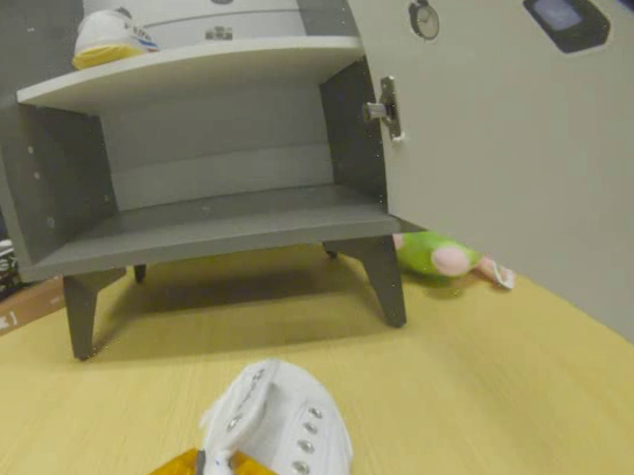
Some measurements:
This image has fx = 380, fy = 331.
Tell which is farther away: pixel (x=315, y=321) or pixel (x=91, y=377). pixel (x=315, y=321)
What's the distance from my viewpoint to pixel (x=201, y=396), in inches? around 9.6 in
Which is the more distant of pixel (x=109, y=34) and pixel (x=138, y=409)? pixel (x=109, y=34)
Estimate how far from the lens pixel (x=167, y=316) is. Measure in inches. around 15.3 in
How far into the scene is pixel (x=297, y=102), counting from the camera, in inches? around 19.7 in
